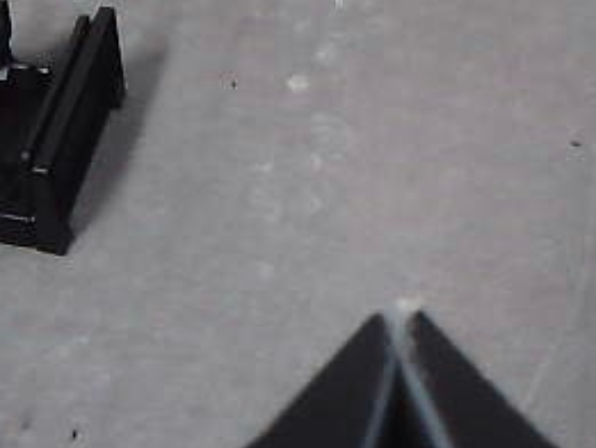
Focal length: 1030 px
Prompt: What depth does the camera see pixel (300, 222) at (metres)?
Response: ~0.616 m

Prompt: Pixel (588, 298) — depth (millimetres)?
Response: ~603 mm

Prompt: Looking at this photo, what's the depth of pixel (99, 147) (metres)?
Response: ~0.632 m

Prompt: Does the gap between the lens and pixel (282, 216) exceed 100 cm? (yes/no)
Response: No

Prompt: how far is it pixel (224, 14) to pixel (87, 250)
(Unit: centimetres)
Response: ~19.9 cm

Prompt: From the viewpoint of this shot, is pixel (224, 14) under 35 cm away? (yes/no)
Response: No

